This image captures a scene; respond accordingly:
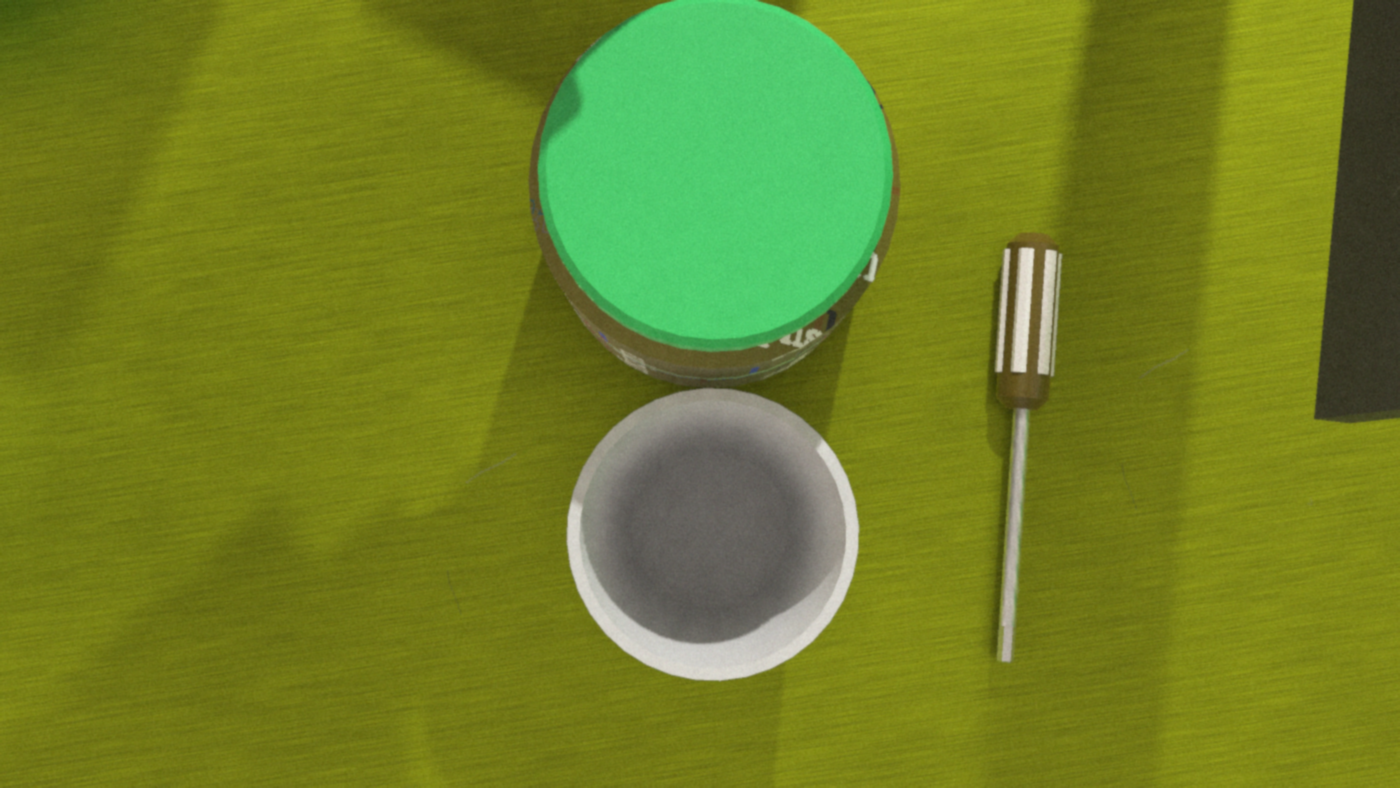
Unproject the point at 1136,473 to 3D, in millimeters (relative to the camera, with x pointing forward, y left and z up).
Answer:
(597, -125, -23)

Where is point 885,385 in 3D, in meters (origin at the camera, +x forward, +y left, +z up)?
(0.598, -0.053, 0.002)

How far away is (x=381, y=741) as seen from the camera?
0.59 metres

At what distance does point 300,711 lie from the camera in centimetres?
59.3

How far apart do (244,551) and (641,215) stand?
0.604 feet

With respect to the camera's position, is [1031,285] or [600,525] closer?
[600,525]

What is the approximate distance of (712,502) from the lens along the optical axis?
0.59m

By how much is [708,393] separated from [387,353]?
0.404 feet

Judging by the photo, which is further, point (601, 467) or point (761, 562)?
point (761, 562)

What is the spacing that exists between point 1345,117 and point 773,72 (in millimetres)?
128

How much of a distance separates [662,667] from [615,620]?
1.7cm

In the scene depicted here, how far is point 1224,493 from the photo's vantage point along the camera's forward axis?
1.959ft

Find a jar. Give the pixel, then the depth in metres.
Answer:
[714, 189], 0.482 metres

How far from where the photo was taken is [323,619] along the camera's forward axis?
0.59 meters

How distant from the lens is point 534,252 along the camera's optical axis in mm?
599

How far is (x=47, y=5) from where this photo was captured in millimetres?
602

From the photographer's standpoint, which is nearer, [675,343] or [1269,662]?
[675,343]

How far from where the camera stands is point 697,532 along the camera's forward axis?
0.59m
